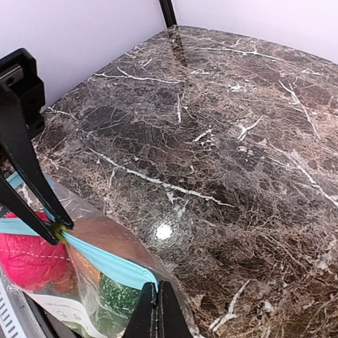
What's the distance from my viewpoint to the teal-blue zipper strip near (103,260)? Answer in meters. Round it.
Approx. 0.11 m.

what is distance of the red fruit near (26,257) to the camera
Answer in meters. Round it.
Approx. 0.14 m.

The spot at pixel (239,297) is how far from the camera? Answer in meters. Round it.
Approx. 0.23 m.

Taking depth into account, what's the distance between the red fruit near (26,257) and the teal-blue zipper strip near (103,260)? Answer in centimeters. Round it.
Approx. 8 cm.

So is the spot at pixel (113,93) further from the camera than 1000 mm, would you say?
Nope.

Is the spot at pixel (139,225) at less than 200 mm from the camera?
Nope.

